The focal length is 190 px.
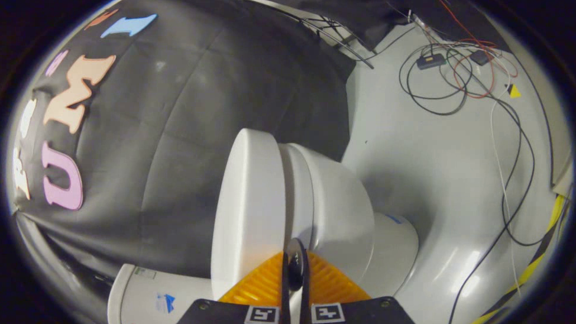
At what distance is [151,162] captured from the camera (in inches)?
22.00

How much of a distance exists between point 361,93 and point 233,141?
0.666 m

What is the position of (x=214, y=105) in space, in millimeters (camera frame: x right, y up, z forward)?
(-251, 227, 608)

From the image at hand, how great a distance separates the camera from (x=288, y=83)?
2.296 feet

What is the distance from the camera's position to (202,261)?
68.0 centimetres

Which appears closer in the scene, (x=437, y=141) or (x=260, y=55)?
(x=437, y=141)

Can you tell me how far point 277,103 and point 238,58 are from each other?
0.252 metres

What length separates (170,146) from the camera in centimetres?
57.8

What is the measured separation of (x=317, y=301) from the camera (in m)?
0.069

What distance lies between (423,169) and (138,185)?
95.3 cm

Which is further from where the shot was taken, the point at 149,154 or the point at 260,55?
the point at 260,55

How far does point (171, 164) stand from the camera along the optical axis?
0.587m

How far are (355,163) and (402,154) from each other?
227 millimetres

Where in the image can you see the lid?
[246, 214]

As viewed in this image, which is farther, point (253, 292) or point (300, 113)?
point (300, 113)

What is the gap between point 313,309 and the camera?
0.058 metres

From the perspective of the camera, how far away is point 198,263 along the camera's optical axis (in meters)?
0.674

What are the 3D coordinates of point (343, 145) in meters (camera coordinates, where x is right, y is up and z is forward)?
(0.242, 0.085, 0.828)
